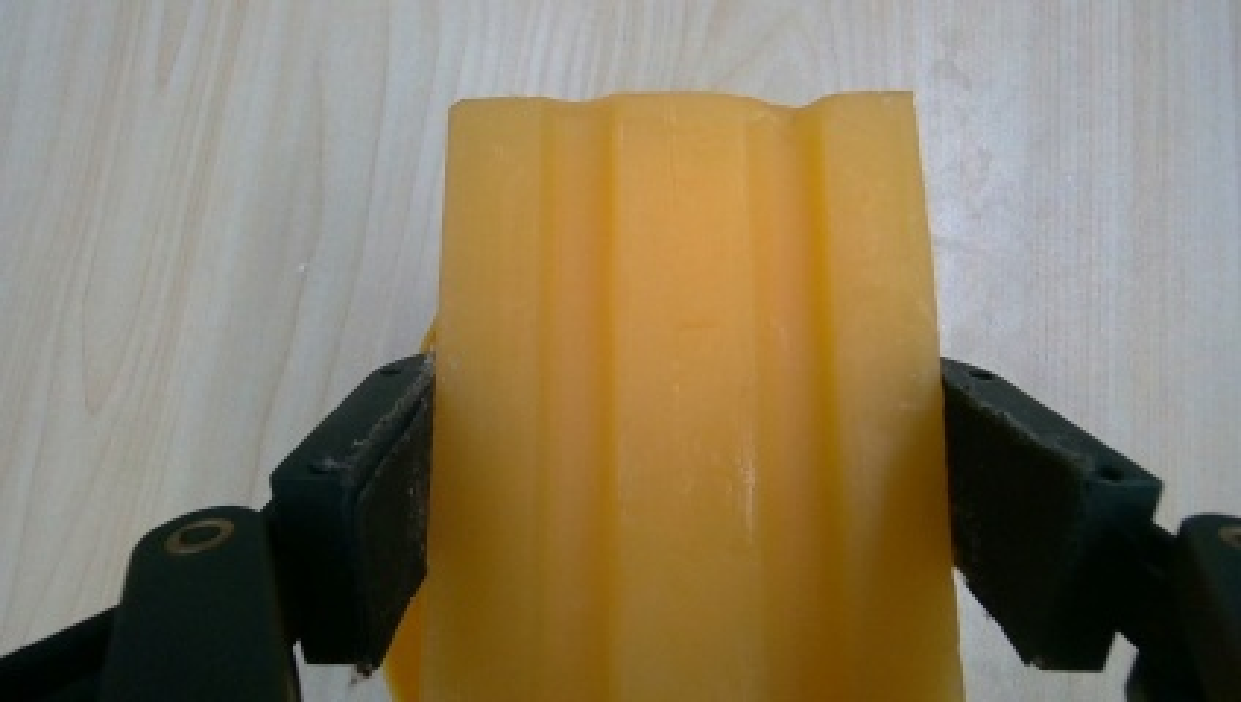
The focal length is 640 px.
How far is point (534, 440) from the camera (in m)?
0.080
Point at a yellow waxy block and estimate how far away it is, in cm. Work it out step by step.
Location: (692, 551)
Opposite edges: (437, 397), (940, 397)
Span in pixels = 940 − 437 = 503 px
Real span ≈ 6.5 cm
Distance = focal length × real span ÷ span in pixels = 640 × 6.5 ÷ 503 = 8.3 cm
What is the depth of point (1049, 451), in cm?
6.8
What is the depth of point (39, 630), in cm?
16.9
